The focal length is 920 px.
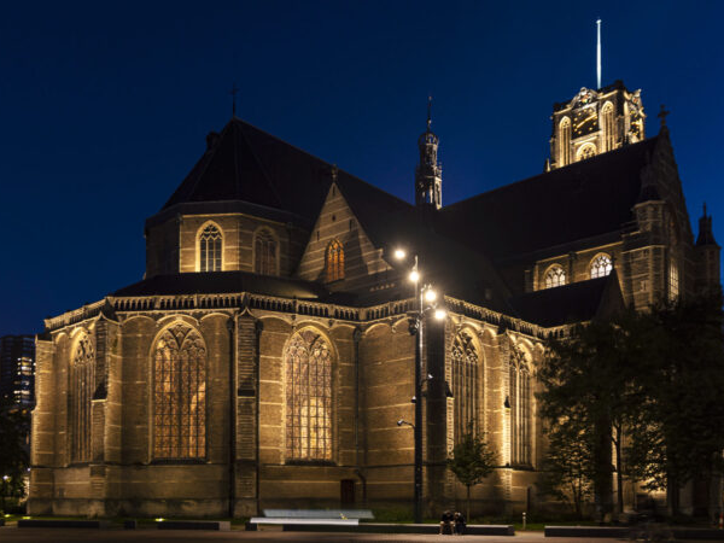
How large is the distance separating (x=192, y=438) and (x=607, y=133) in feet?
164

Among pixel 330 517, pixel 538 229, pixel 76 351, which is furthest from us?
pixel 538 229

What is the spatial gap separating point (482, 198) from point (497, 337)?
2069 cm

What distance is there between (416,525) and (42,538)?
1246cm

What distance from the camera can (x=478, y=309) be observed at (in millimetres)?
46694

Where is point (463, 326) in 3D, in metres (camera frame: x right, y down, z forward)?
(5.09, 2.75, 46.05)

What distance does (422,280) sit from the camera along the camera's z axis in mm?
33817

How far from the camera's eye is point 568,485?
1887 inches

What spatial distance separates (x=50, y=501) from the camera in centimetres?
4578

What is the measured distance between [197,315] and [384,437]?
10843 mm

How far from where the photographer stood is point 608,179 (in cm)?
5920

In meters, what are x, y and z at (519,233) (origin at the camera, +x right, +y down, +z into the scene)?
(10.36, -2.50, 60.72)

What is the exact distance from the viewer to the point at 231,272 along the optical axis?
47065mm

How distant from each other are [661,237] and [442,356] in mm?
18306

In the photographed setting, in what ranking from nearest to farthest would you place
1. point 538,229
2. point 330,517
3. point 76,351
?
point 330,517 → point 76,351 → point 538,229

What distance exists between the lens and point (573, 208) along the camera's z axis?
59.2 m

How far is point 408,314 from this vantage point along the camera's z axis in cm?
4394

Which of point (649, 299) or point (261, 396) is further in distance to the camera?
point (649, 299)

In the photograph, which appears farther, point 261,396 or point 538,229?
point 538,229

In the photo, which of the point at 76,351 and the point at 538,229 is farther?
the point at 538,229

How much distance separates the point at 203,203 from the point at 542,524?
25.5 meters

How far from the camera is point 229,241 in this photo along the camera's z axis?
51.7 meters

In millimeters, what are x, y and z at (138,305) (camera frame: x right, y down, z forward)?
(-10614, 1631, 43279)
